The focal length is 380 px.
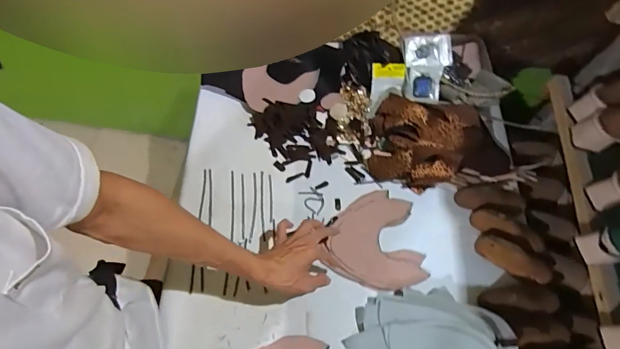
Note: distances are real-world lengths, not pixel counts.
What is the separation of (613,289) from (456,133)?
351 mm

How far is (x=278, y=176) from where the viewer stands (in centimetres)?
78.6

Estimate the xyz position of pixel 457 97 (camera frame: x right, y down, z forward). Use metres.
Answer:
(0.307, -0.162, 0.809)

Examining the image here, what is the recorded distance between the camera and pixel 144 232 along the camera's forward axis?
433mm

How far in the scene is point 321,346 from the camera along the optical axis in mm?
656

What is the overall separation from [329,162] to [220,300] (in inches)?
13.59

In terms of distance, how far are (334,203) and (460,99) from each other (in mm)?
344

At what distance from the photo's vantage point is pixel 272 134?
0.808 m

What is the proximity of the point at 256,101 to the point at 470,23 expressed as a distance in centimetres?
57.7

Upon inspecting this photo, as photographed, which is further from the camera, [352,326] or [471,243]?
[471,243]

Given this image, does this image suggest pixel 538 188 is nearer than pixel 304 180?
No

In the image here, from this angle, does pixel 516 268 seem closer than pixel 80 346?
No

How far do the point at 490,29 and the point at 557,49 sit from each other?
18.0cm

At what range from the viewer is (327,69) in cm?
87.7

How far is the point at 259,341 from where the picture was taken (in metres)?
0.651

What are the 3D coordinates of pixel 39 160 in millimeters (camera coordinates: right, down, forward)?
(-216, -11, 295)

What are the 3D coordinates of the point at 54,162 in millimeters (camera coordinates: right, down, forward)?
(-218, -11, 315)

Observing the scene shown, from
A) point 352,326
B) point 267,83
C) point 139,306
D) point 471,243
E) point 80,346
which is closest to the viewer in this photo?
point 80,346

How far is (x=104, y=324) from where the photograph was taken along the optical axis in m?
0.396

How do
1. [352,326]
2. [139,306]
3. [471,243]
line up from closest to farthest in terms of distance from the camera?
[139,306] → [352,326] → [471,243]

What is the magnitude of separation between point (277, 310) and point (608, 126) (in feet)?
2.130

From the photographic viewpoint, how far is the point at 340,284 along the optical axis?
2.295 feet

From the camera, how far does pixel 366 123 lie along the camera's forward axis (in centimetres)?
82.7
